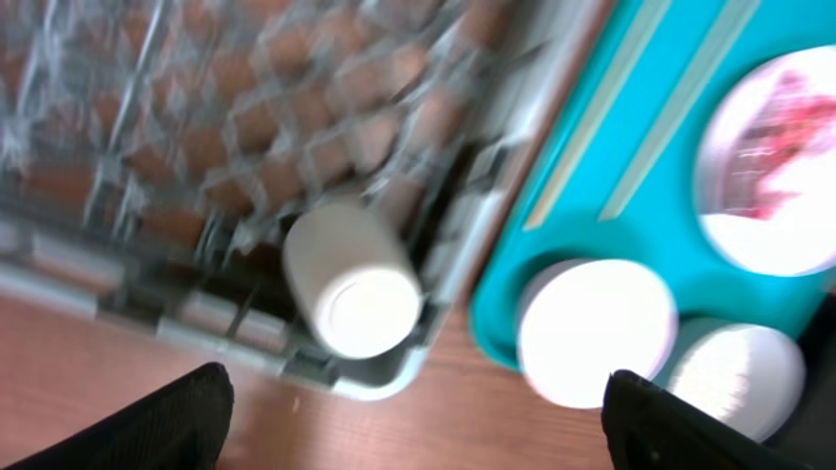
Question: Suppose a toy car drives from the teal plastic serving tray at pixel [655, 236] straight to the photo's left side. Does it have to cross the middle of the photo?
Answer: yes

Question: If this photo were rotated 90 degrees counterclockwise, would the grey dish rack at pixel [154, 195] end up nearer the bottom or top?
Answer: bottom

